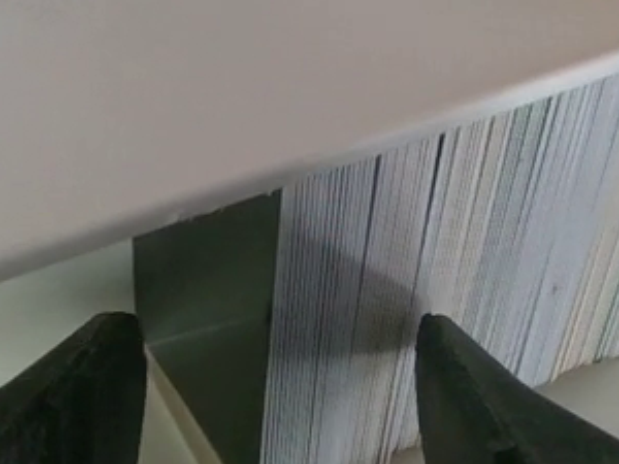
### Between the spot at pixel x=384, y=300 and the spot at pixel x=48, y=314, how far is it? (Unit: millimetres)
77

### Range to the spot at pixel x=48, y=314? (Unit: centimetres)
18.3

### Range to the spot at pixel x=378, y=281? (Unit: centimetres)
14.0

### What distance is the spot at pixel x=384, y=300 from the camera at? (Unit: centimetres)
14.3

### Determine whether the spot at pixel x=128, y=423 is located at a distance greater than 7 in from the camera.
nope

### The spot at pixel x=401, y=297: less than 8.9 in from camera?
yep

